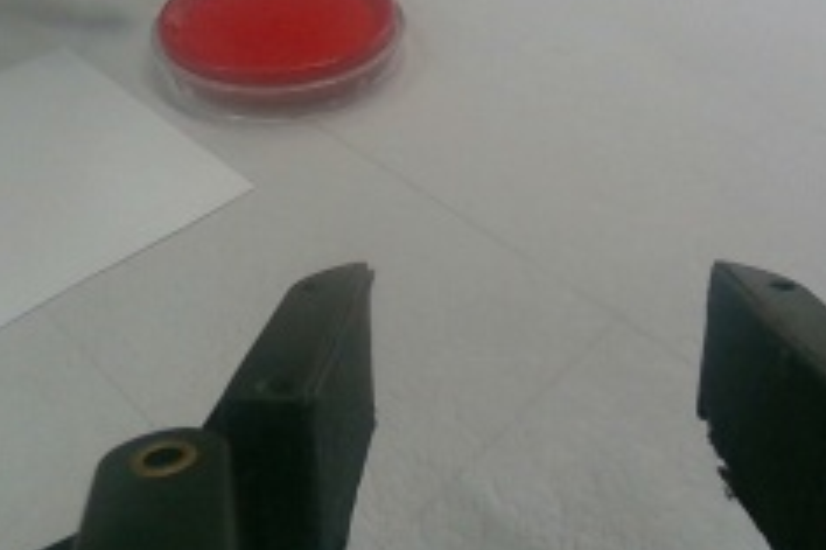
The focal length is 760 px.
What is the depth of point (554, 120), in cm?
23.5
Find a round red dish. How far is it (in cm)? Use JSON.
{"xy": [278, 29], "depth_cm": 24.3}
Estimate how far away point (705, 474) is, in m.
0.153
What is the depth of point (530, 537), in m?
0.142
